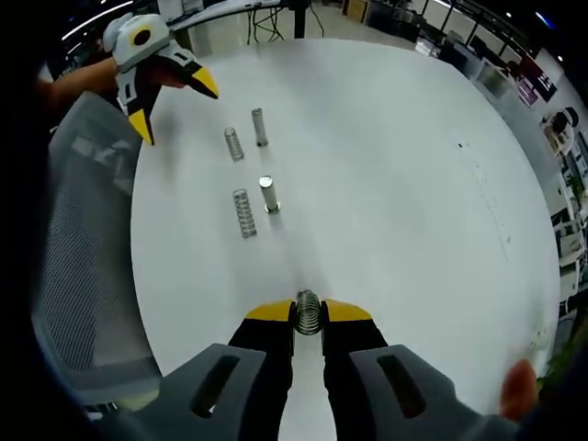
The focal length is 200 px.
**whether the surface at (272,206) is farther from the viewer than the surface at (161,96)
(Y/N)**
N

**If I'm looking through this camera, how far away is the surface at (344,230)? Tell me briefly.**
20.4 cm or so.

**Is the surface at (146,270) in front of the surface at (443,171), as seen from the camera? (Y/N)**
Y

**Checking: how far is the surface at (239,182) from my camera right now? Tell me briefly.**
21.9 cm.

